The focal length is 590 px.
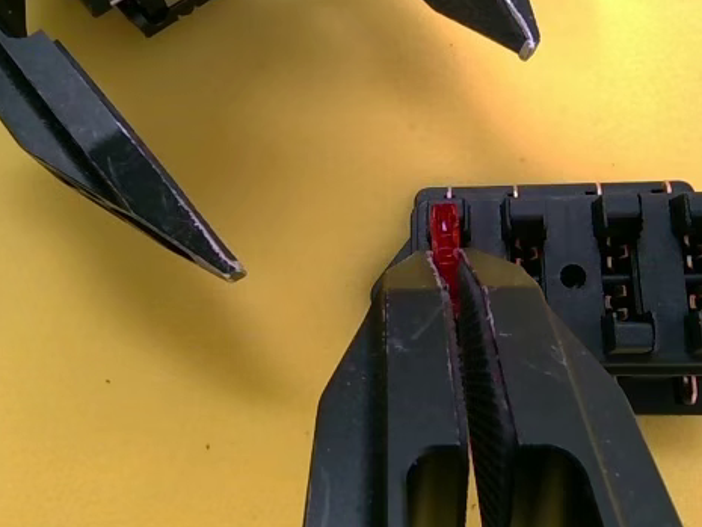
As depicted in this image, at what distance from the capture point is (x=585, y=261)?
119 mm

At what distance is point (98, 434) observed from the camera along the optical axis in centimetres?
12.7

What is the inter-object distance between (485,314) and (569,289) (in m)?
0.05

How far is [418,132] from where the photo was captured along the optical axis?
146 millimetres

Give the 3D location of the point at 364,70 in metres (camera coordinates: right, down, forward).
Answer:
(0.004, -0.050, 0.150)

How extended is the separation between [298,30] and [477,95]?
0.05m

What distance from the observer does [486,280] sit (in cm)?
8.5

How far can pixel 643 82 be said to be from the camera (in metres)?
0.15

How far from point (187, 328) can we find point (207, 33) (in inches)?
3.02

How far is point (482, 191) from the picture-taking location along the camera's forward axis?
0.13 m

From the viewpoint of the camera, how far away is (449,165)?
14.3cm

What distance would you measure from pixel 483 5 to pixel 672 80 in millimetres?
62

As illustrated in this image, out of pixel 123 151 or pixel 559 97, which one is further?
pixel 559 97

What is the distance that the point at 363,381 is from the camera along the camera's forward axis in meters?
0.07

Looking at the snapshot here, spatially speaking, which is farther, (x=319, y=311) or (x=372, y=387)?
(x=319, y=311)

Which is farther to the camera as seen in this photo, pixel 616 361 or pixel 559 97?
pixel 559 97

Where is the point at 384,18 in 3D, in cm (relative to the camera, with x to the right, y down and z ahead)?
(0.9, -6.6, 15.4)

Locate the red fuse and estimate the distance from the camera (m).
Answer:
[441,227], 0.118 m
